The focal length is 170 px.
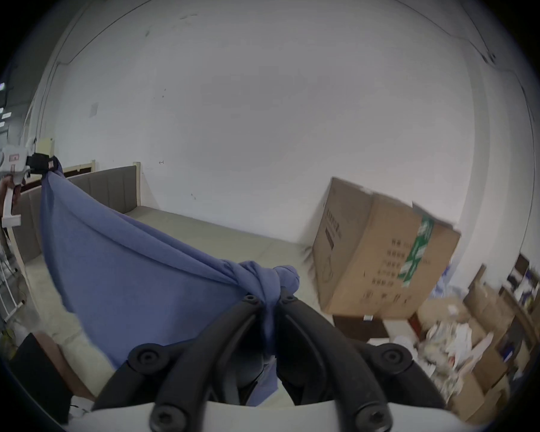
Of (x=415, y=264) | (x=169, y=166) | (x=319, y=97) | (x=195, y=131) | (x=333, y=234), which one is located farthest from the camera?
(x=169, y=166)

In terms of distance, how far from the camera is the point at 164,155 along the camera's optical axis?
1110mm

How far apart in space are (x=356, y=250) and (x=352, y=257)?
0.111 feet

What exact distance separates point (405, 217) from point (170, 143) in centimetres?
146.7

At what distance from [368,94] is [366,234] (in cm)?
98.2

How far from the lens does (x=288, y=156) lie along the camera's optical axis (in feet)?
3.365

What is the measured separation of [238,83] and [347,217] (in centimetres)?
107.1

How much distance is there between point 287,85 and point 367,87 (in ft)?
1.788

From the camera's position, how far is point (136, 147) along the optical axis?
3.620ft

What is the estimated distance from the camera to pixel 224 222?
121.0 centimetres

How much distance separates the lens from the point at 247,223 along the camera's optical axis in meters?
1.192

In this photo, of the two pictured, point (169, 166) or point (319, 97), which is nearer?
point (319, 97)

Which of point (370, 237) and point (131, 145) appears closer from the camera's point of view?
point (370, 237)

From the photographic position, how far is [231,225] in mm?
1210

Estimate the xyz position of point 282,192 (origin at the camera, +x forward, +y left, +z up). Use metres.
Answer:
(1.099, -0.084, 0.155)

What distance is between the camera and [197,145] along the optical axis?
106.4 cm

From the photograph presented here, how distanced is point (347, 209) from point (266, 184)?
575 mm

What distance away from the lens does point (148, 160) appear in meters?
1.134

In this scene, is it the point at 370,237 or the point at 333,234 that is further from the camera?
the point at 333,234

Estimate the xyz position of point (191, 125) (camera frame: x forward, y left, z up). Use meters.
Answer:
(1.023, 0.558, 0.651)

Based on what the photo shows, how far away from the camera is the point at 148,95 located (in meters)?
0.950

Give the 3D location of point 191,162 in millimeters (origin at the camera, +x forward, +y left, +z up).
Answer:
(1107, 566, 390)

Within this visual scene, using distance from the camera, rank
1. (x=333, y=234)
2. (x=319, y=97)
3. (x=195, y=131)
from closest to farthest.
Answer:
(x=333, y=234)
(x=319, y=97)
(x=195, y=131)
